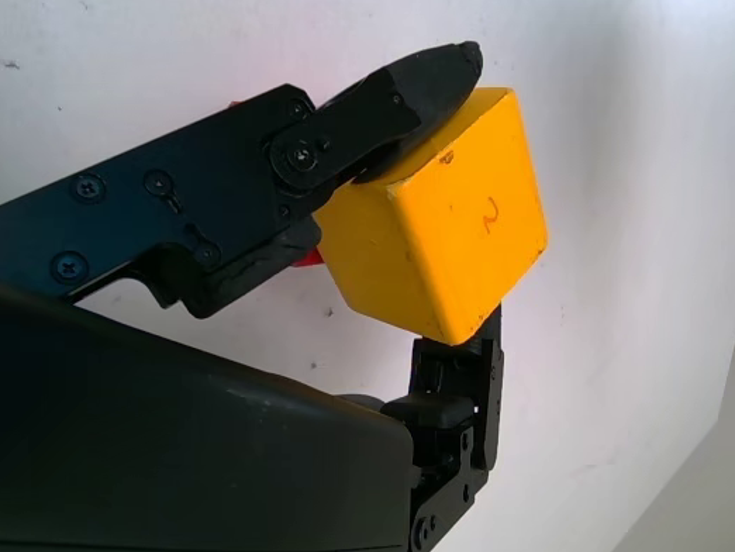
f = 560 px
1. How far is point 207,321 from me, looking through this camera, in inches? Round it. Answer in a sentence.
Along the camera's viewing axis, point 207,321 is 8 in out.
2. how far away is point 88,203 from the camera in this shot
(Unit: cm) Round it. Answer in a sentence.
Point 88,203 appears at a camera distance of 7 cm.
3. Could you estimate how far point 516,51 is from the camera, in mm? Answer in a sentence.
Point 516,51 sits 275 mm from the camera.
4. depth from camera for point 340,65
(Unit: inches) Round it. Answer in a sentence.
The depth of point 340,65 is 8 in.
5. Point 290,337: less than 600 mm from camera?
yes
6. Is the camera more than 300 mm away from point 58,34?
no
